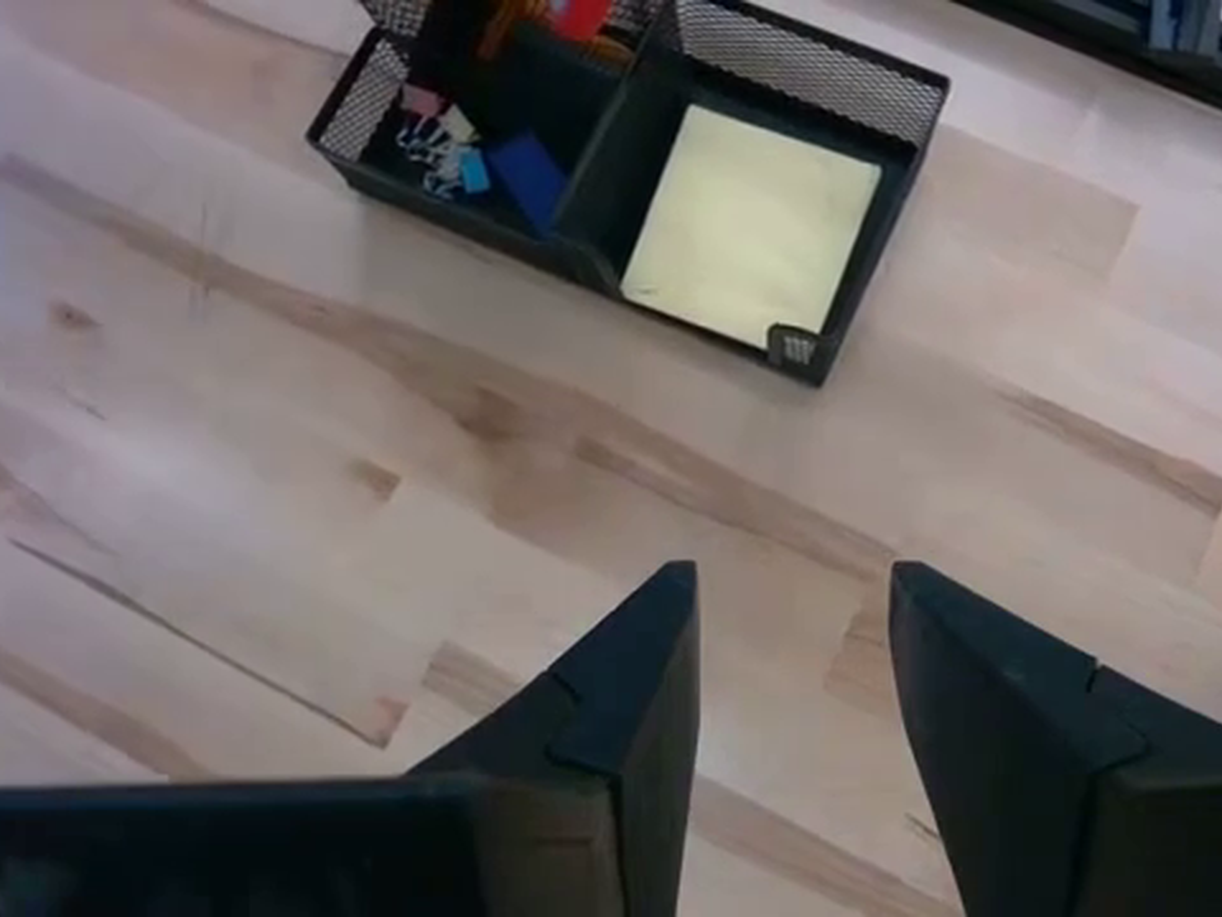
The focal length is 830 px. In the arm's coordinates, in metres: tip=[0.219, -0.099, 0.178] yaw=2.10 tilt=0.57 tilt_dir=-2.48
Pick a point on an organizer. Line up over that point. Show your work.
Organizer: at (719, 54)
Going straight down, the gripper lands at: (808, 613)
Offset right in the picture ≈ -0.032 m
Offset up in the picture ≈ 0.212 m
Picture right, in the arm's axes = (cos(yaw), sin(yaw)) = (cos(2.10), sin(2.10)) = (-0.505, 0.863)
Picture up, in the arm's axes = (-sin(yaw), cos(yaw)) = (-0.863, -0.505)
Move = offset right × picture right + offset up × picture up = -0.032 × (-0.505, 0.863) + 0.212 × (-0.863, -0.505) = (-0.167, -0.135) m
Target = tip + move = (0.219, -0.099) + (-0.167, -0.135) = (0.052, -0.234) m
Distance to move = √((-0.167)² + (-0.135)²) = 0.215 m
Lined up before moving (within 0.02 m)? 0.215 ≥ 0.02, so no
